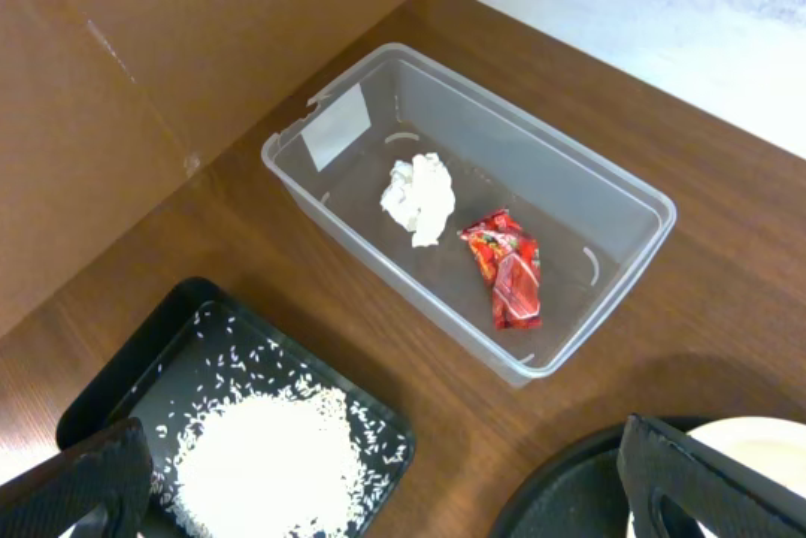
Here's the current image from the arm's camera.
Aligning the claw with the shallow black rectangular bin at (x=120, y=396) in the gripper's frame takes 252 mm to the left and 230 mm down.
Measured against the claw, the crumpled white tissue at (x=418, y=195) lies right.
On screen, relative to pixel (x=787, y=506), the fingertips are higher.
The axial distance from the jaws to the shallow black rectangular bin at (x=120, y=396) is 279 mm.
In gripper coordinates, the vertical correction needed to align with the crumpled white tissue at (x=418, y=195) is 70 mm down.
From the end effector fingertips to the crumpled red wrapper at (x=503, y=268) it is 361 mm.
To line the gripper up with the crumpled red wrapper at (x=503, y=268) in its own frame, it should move 101 mm to the right and 120 mm down.
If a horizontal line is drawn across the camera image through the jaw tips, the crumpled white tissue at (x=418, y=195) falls above it.
